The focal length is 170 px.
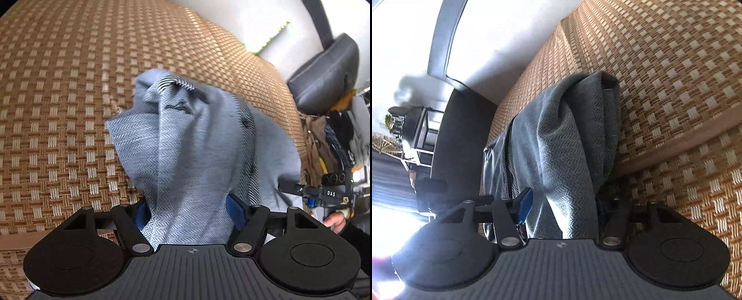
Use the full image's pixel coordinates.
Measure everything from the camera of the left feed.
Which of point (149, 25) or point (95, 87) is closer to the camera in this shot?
point (95, 87)

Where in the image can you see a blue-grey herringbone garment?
(185, 148)

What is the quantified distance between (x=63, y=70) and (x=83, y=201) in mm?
148

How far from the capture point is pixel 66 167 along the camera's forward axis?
13.4 centimetres

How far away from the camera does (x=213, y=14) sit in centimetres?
40.7

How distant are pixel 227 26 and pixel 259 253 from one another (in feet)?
2.115

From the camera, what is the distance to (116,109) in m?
0.178

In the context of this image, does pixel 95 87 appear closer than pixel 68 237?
No

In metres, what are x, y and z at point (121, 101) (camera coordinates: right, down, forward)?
(-0.077, -0.063, 0.183)

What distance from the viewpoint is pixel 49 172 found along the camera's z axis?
0.397ft

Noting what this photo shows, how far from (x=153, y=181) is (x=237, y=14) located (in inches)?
23.79

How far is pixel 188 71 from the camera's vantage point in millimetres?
265

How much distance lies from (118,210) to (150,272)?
0.052 meters

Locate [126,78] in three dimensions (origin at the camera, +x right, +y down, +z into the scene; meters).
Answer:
(-0.076, -0.096, 0.192)

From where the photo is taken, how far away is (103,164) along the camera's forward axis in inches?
6.26

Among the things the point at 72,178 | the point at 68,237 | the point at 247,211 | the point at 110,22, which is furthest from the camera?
the point at 110,22

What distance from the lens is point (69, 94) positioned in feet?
0.474

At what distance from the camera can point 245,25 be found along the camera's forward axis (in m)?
0.463
